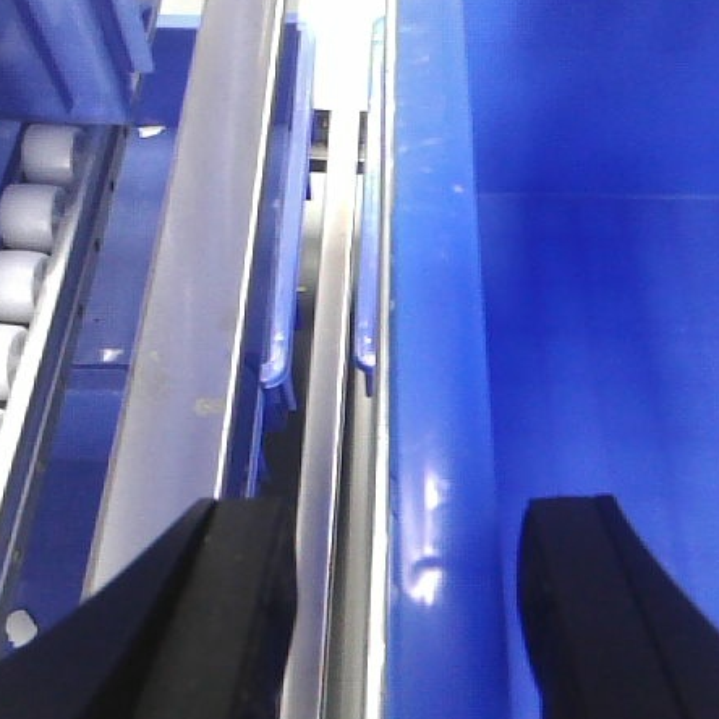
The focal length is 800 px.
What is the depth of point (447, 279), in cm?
15.7
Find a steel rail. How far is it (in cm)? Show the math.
Pixel: (208, 290)
Endpoints: (152, 275), (247, 294)
Size in the image = √((247 − 152)² + (294 − 275)²) = 97 px
True size ≈ 3.8 cm
Depth = focal length × true size / size in the image = 800 × 3.8 / 97 = 31.3 cm
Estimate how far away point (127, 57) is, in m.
0.386
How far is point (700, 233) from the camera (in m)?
0.344
